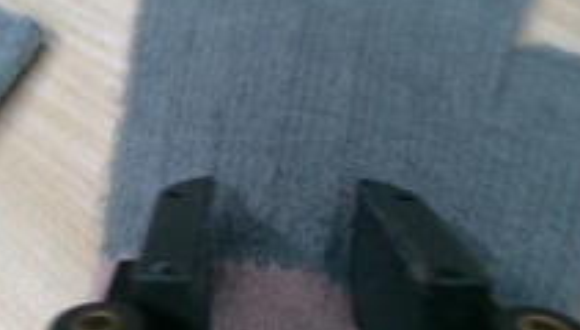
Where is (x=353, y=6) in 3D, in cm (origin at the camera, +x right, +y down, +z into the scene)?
(1.3, -3.4, 13.2)

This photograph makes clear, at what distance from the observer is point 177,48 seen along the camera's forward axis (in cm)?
13.5

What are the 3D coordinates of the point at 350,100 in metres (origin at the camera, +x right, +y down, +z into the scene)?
(0.012, -0.013, 0.121)

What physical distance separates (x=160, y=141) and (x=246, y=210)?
0.030 meters

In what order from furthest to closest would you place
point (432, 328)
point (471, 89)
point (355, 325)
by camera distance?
point (471, 89) > point (355, 325) > point (432, 328)

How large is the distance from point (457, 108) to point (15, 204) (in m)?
0.095

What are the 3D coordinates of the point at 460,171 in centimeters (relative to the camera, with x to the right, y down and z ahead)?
(3.0, 0.1, 11.1)

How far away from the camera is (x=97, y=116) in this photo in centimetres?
13.5

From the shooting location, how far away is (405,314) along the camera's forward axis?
0.078m

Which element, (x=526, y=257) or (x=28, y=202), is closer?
(x=526, y=257)

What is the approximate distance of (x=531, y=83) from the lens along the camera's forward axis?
0.133 m

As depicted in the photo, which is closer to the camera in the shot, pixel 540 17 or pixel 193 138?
pixel 193 138

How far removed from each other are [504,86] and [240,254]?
0.061 m

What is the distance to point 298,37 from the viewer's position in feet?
0.419

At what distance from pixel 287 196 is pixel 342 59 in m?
0.033

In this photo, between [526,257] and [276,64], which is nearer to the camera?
[526,257]

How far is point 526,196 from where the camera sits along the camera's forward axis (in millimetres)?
108

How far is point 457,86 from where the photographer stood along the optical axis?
0.398 feet

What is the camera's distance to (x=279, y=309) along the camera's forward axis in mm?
101

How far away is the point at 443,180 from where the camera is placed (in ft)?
0.365

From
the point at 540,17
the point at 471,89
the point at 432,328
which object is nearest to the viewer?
the point at 432,328

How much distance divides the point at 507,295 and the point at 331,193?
3.4 centimetres
